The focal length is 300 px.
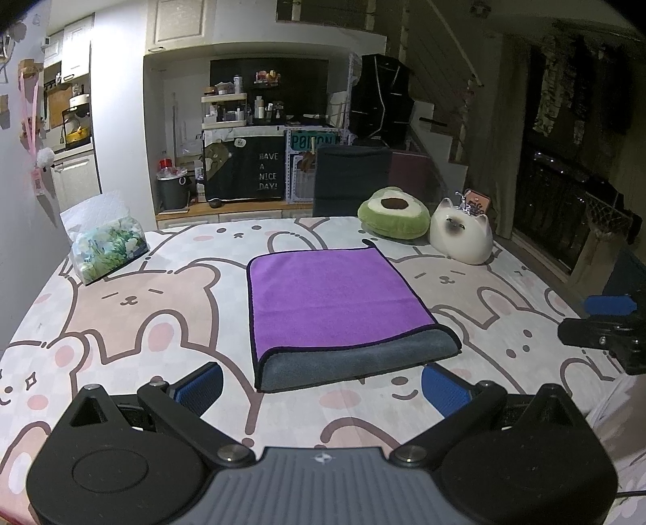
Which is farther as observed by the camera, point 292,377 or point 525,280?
point 525,280

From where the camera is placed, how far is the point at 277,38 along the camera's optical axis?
1446 mm

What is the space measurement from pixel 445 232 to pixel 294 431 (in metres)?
0.56

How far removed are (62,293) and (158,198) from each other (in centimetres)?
186.1

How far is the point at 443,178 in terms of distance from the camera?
2.35 m

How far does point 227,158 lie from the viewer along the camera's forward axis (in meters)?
2.00

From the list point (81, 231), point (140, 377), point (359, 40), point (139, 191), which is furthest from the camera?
point (139, 191)

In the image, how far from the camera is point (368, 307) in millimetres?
500

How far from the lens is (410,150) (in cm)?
214.6

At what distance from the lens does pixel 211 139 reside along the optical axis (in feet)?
6.18

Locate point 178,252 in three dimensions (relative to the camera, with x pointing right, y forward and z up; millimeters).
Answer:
(-320, 615, 95)

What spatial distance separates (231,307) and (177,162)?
7.584 feet

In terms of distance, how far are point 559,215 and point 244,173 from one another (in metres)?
2.87

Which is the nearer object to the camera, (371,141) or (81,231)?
(81,231)

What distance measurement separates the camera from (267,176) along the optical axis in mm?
2146

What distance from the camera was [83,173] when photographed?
161.6cm

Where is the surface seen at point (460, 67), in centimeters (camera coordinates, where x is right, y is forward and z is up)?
(113.9, 176.6, 188.5)

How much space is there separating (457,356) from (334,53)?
2342mm

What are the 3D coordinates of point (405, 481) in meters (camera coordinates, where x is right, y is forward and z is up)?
(0.017, 0.051, -0.038)

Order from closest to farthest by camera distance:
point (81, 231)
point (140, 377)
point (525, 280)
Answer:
1. point (140, 377)
2. point (81, 231)
3. point (525, 280)

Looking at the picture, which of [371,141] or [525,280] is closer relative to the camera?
[525,280]

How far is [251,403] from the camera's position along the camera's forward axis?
13.46 inches

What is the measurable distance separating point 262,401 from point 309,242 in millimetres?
418
